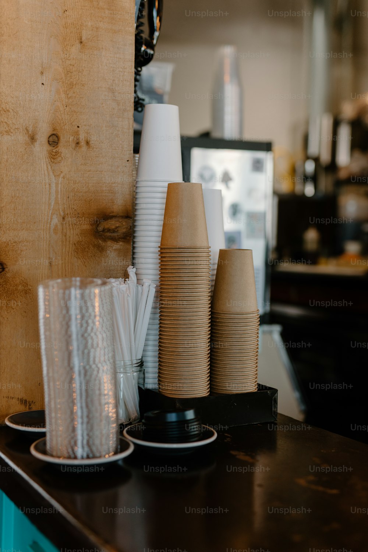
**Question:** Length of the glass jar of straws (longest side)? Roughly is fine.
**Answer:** 0.1 metres

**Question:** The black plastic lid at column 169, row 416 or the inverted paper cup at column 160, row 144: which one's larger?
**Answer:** the inverted paper cup

